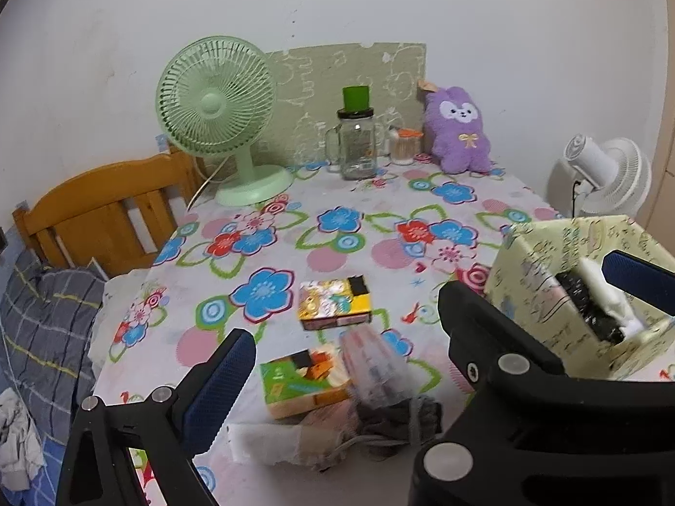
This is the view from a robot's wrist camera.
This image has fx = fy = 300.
If the centre marker had to be moved to sit on the green fan, should the marker go right or left?
[A] right [B] left
B
Moving leftward in the image from the yellow cartoon tissue pack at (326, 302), is the gripper heading away from or toward the green fan?
[A] toward [B] away from
A
Viewing this photo on a small screen that starts at the top and scrolls down, which of the yellow cartoon tissue pack or the green fan comes into view last?
[A] the green fan [B] the yellow cartoon tissue pack
B
